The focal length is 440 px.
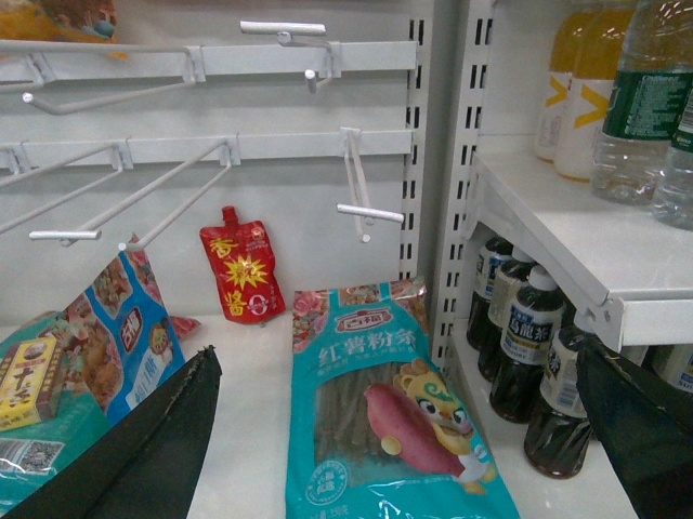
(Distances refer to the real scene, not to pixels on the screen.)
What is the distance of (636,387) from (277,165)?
0.533 m

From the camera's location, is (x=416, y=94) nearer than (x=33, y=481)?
No

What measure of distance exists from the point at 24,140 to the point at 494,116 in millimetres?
581

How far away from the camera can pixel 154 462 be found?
7.2 centimetres

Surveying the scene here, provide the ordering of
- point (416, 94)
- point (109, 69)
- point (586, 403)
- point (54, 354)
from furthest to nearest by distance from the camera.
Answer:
point (416, 94) > point (109, 69) > point (54, 354) > point (586, 403)

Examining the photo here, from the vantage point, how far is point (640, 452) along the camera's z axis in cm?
8.2

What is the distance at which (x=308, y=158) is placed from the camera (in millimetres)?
566

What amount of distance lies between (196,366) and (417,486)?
349 millimetres

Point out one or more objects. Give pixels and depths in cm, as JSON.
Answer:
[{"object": "teal packet", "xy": [378, 411], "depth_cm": 44.2}]

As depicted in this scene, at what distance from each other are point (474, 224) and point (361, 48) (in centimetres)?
26.5

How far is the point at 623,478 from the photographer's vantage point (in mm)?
87

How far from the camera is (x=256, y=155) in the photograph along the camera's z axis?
1.746ft

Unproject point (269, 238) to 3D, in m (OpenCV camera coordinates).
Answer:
(-0.124, -0.046, 0.620)

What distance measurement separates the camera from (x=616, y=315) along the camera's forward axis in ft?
0.897

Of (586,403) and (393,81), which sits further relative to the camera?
(393,81)

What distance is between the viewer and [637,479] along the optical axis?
0.083 metres

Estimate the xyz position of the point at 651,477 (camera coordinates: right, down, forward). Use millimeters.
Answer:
(54, 38, 80)

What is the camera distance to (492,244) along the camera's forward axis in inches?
23.88
